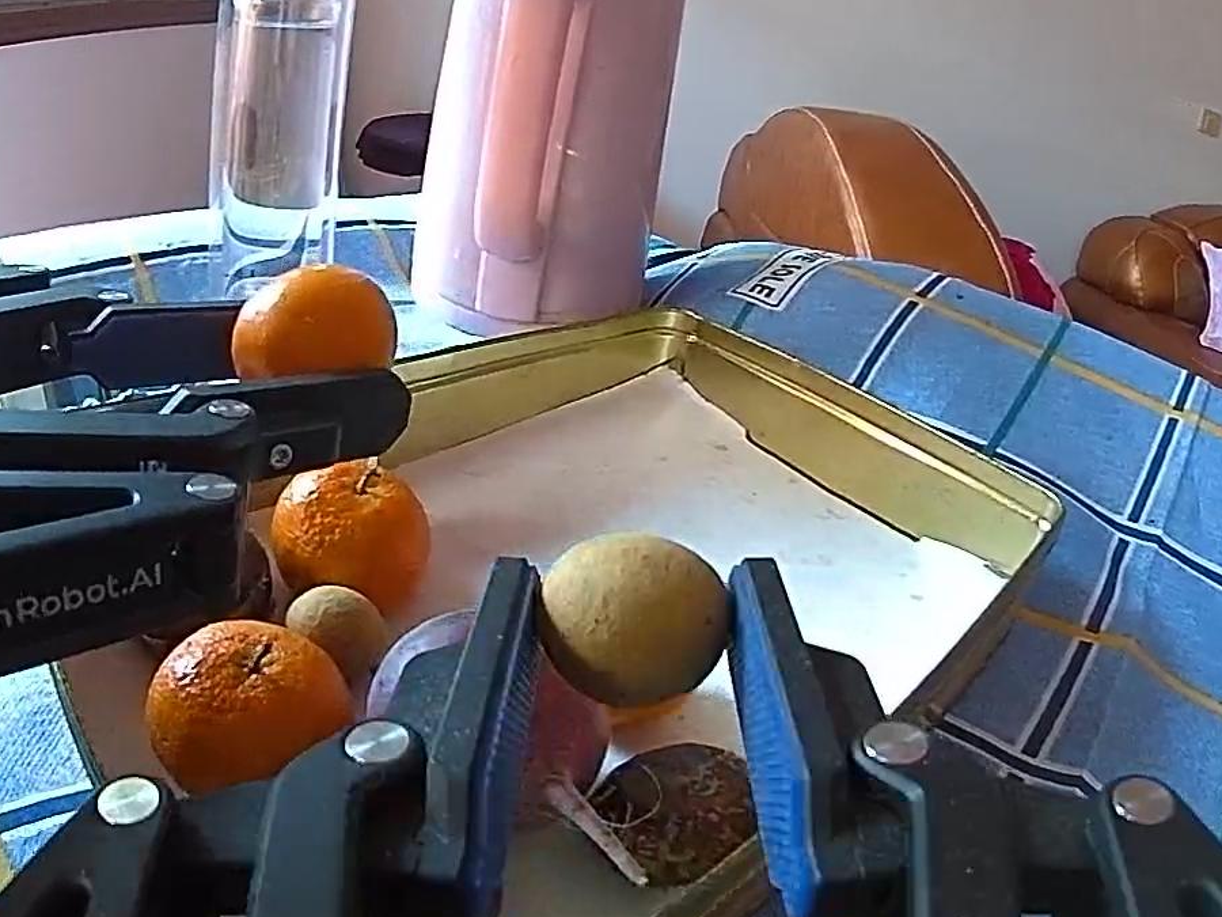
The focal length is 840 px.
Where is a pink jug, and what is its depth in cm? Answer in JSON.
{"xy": [560, 55], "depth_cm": 34.1}
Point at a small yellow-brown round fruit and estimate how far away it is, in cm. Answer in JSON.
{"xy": [634, 618], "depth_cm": 10.7}
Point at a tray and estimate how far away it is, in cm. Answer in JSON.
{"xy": [680, 428], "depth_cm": 35.9}
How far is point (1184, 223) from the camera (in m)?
2.25
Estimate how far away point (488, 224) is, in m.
0.37
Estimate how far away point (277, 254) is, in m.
0.37
